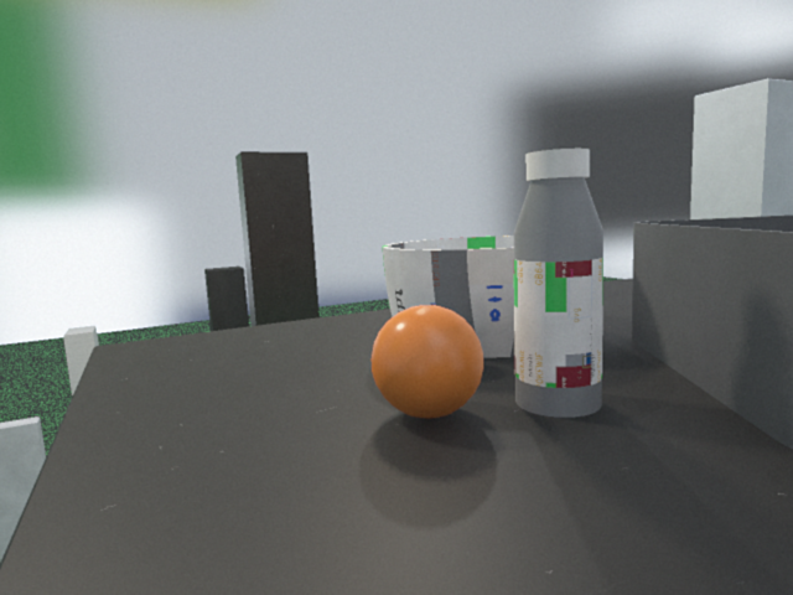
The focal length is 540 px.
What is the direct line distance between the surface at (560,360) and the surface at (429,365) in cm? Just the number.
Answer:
6.7
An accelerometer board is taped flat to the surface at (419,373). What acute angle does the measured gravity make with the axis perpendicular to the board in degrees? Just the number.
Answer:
87
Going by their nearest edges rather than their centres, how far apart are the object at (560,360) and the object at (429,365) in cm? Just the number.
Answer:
2.0
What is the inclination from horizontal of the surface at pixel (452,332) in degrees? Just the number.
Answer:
50
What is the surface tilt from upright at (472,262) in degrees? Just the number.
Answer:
2
